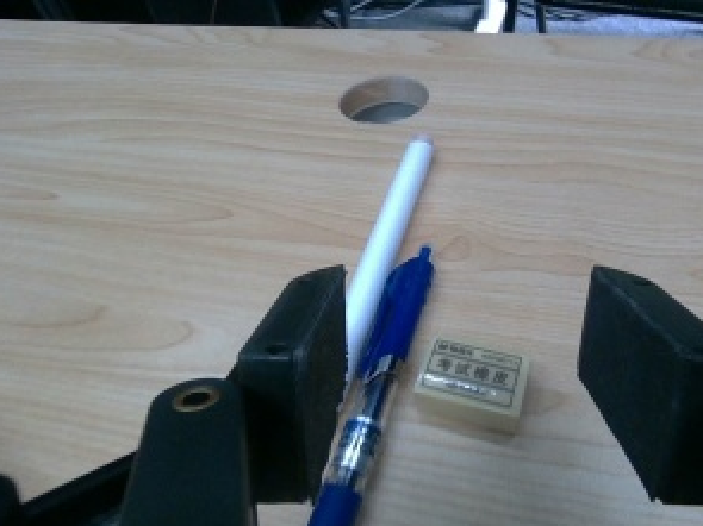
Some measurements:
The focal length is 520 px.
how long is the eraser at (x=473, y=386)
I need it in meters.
around 0.03 meters
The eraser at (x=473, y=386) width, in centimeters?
About 2 centimeters across.
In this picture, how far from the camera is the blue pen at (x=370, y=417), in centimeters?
About 15 centimeters from the camera.
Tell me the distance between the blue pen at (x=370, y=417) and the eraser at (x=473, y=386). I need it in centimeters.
3 centimeters or so.
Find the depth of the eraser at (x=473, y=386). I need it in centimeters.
I'd estimate 15 centimeters.
